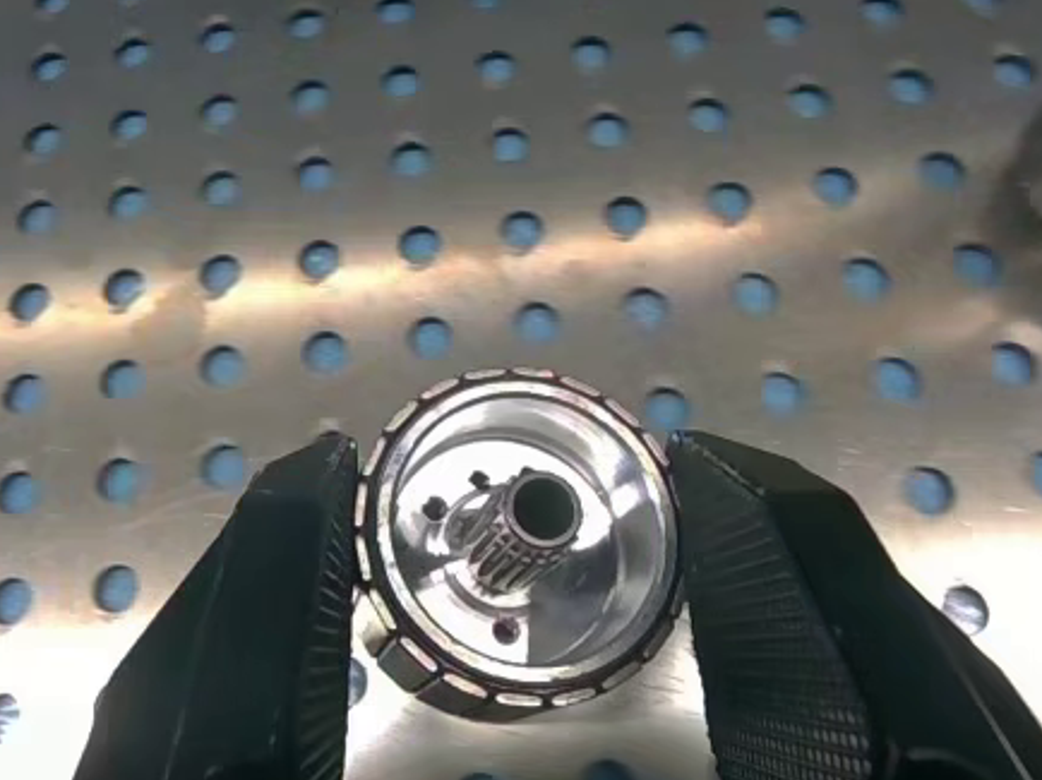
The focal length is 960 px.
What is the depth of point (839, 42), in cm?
17.2
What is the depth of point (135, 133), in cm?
18.1
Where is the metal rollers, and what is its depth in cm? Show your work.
Position in the image: (517, 548)
Endpoints: (492, 370), (542, 709)
Span in pixels = sqrt((542 - 492)^2 + (709 - 370)^2) = 343 px
Real span ≈ 3.8 cm
Distance from the camera = focal length * real span / span in pixels = 960 * 3.8 / 343 = 10.6 cm
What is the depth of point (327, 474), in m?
0.09
